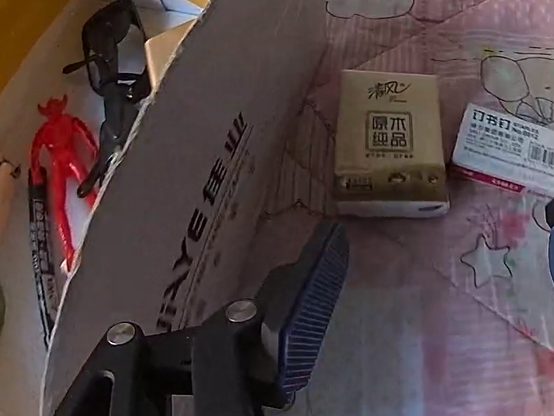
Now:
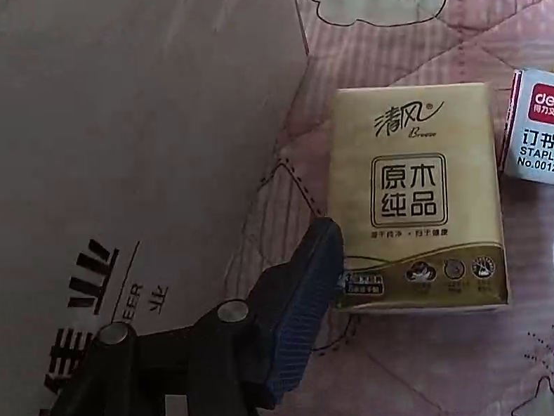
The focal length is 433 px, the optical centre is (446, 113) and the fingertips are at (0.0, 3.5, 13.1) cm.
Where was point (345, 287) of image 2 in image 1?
[346, 186]
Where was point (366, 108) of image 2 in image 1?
[362, 81]
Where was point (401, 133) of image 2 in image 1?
[384, 98]
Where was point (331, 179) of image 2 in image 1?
[339, 121]
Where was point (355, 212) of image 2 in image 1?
[355, 140]
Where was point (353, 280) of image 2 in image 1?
[353, 182]
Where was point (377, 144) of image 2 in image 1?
[369, 103]
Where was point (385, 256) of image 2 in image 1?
[374, 168]
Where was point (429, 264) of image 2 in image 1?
[401, 173]
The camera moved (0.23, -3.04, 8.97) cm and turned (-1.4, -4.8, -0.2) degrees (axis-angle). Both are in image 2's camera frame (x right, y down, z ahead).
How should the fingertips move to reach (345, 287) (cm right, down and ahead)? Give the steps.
Match in image 1: (346, 186)
Lens distortion: too large to triangulate
Estimated depth ≈ 11.1 cm
Right of the camera ≈ -2.8 cm
Down from the camera ≈ 4.8 cm
From the fingertips = (right, down, depth) - fingertips = (-2.8, 4.8, 11.1) - (0.0, 3.5, 13.1) = (-2.8, 1.3, -2.0) cm
Would the fingertips close on that exact spot? maybe
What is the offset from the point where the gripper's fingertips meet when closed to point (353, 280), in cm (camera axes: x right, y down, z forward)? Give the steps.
Match in image 1: (353, 182)
Lens distortion: too large to triangulate
Estimated depth ≈ 11.1 cm
Right of the camera ≈ -2.6 cm
Down from the camera ≈ 4.6 cm
From the fingertips = (right, down, depth) - fingertips = (-2.6, 4.6, 11.1) - (0.0, 3.5, 13.1) = (-2.6, 1.1, -2.0) cm
Would the fingertips close on that exact spot? maybe
